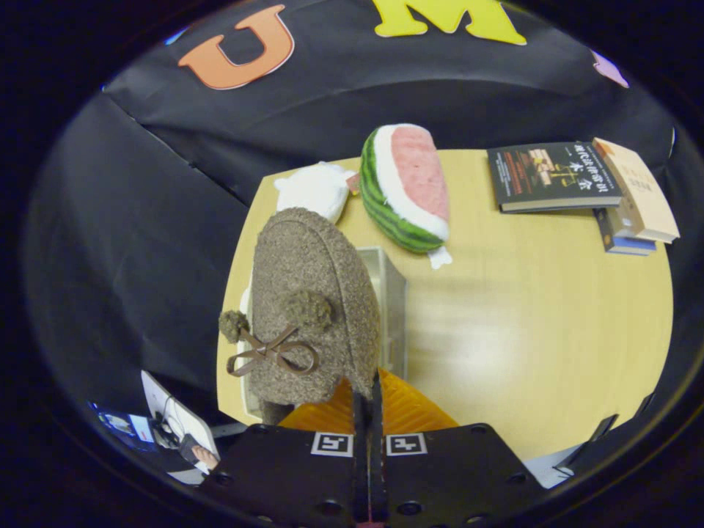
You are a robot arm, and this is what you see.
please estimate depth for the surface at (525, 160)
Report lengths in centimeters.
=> ~33.3 centimeters
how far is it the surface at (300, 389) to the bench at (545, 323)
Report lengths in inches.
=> ~15.2 inches
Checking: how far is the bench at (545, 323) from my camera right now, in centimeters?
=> ~27.8 centimeters
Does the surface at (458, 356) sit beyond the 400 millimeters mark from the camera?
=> no
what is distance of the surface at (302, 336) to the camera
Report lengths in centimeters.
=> ~10.8 centimeters
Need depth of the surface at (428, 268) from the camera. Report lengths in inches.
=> ~15.7 inches
